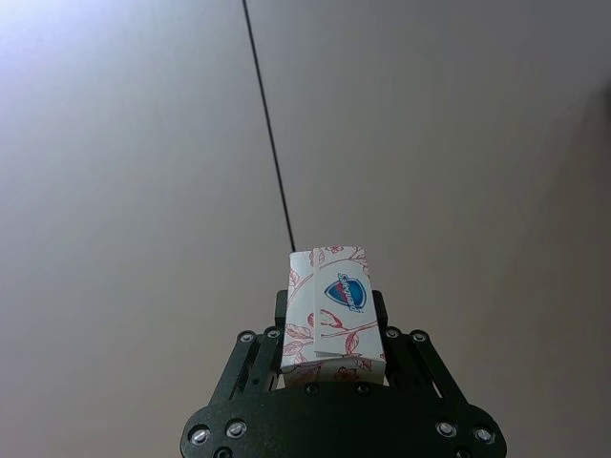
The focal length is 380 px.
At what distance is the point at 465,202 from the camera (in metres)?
0.466

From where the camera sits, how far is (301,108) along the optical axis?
1.512 ft

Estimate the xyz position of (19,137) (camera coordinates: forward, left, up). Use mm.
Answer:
(435, 337, 107)

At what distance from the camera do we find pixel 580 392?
1.501 feet

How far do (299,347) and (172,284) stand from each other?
33.9 cm

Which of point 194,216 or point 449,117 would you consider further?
point 449,117

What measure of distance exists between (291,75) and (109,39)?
0.740 ft

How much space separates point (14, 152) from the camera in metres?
0.433

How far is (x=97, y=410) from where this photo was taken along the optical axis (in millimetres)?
416

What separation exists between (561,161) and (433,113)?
178 mm

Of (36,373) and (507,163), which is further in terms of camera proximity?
(507,163)

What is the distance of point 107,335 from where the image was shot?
42.4 cm

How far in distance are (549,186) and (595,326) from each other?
0.184m

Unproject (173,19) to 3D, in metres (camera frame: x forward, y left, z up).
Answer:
(0.460, 0.166, 0.260)

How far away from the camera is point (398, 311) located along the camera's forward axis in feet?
1.479

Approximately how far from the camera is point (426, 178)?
465 millimetres

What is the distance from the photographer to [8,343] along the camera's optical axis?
41.5 cm

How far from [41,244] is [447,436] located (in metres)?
0.472

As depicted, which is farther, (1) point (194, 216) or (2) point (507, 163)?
(2) point (507, 163)

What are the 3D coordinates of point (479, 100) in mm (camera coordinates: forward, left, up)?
(475, -220, 164)
